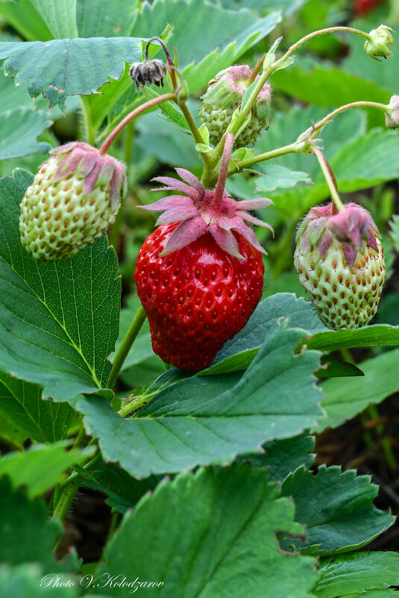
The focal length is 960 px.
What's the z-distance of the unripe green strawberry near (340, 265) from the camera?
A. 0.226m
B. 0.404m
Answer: A
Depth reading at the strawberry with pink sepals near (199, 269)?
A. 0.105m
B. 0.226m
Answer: B
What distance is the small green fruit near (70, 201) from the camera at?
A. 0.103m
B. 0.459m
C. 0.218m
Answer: C
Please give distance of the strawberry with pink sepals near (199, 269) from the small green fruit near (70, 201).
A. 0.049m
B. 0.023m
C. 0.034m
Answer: C
